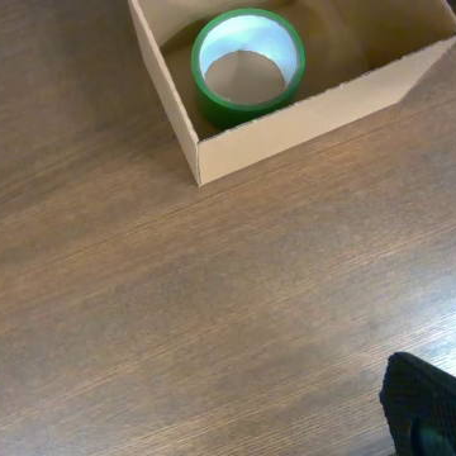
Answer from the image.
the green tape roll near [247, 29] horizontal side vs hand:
right
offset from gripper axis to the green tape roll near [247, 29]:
right 49mm and up 71mm
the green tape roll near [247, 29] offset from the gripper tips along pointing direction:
315mm
